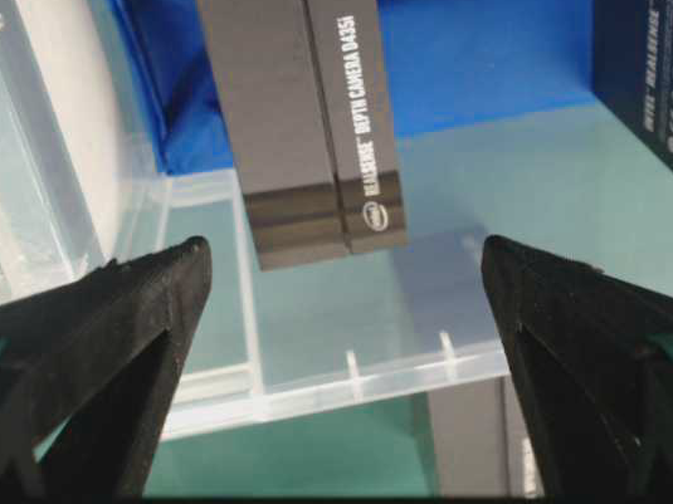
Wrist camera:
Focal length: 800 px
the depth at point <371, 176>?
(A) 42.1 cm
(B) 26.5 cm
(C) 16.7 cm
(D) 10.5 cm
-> (B)
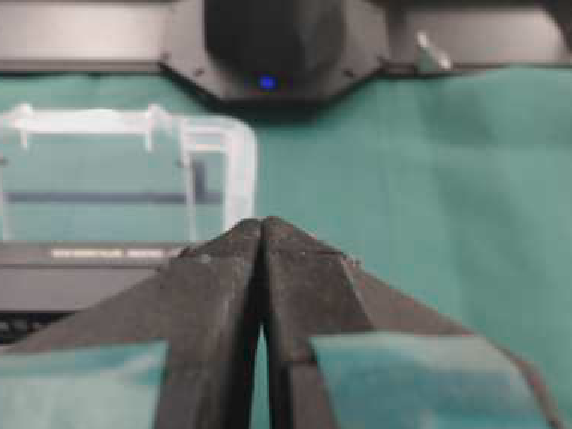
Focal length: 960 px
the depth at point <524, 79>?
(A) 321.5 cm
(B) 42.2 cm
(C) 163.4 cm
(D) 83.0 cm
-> (D)
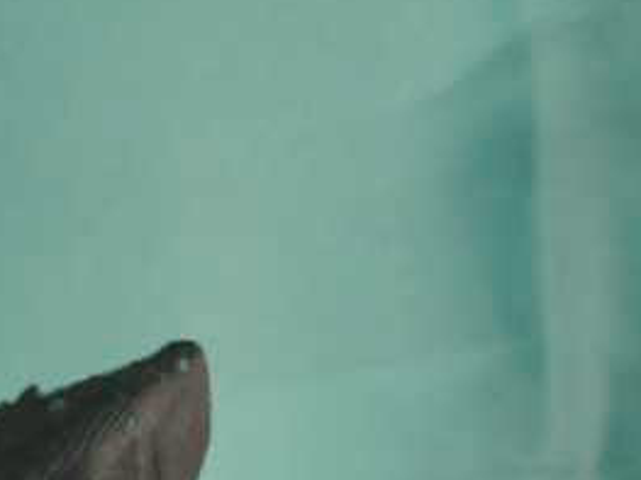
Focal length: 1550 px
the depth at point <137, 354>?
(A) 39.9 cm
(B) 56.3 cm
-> (A)
